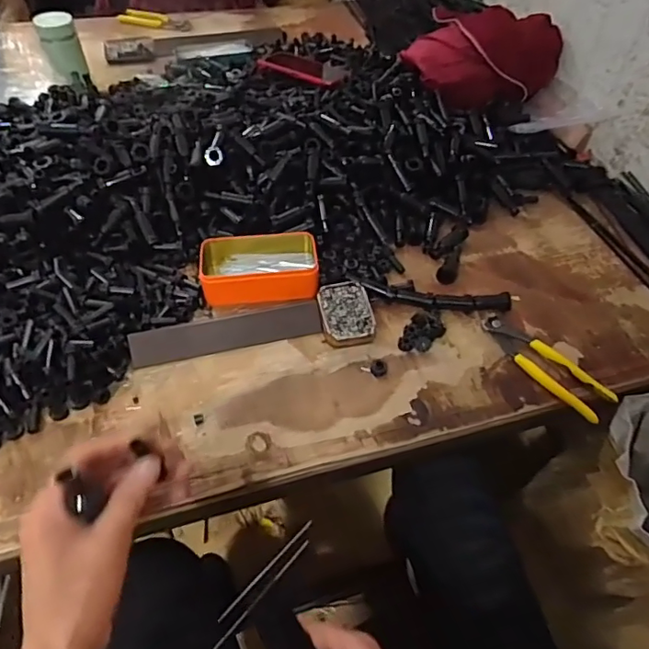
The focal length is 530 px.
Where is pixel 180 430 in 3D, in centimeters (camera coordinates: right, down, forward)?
(-14.8, 11.0, 56.2)

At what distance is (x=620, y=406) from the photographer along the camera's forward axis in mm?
590

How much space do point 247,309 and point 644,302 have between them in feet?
1.666

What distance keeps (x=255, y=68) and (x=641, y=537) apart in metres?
0.894

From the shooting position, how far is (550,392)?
0.590 metres

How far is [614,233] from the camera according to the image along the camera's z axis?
2.433 ft

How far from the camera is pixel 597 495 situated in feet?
1.979

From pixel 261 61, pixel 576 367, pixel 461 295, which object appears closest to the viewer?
pixel 576 367

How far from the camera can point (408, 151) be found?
2.479 feet

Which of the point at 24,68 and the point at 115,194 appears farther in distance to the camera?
the point at 24,68

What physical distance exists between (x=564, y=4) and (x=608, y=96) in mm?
170

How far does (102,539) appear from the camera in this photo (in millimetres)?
329

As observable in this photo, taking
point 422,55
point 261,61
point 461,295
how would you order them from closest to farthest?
point 461,295
point 422,55
point 261,61

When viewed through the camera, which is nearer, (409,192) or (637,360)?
(637,360)

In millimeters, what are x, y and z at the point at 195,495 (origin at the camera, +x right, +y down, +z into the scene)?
(-123, 163, 518)

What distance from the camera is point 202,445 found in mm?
552

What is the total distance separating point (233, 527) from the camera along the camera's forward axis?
118.4 centimetres

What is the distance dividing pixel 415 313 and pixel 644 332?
0.934ft

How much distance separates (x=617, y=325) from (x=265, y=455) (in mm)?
450

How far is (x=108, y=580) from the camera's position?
0.324m

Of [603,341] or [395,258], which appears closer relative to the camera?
[603,341]

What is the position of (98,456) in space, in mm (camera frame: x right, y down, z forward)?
(-146, 85, 354)

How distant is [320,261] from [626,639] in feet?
1.810
